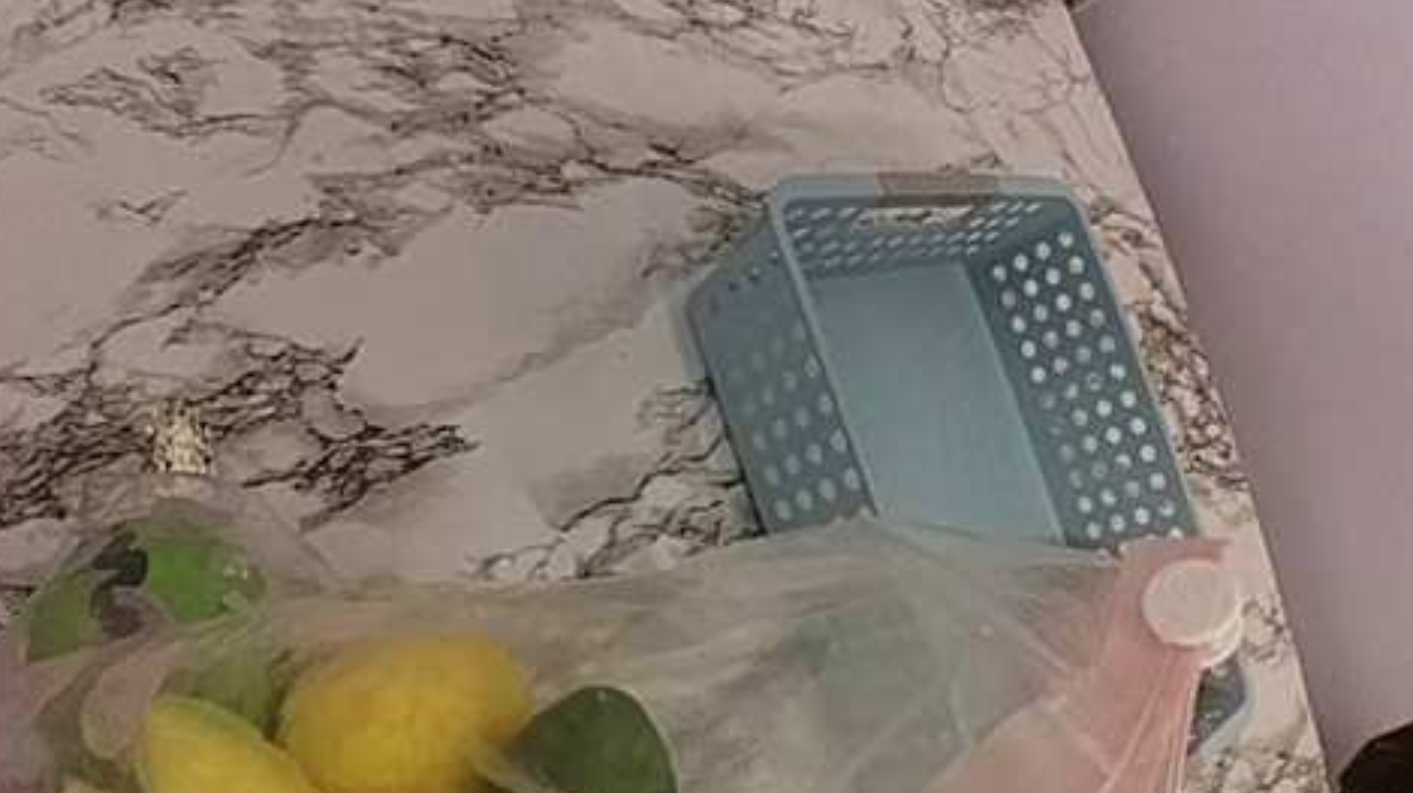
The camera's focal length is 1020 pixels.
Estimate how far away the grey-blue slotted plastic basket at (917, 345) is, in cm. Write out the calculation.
Real size: about 16.8 cm
Opposite edges: (944, 176), (944, 526)
Apparent size = 526 - 176 = 350 px
Depth = focal length * real size / apparent size = 1020 * 16.8 / 350 = 49.0 cm
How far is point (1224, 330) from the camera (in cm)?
74.6
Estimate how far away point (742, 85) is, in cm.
49.8
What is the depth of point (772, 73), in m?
0.514
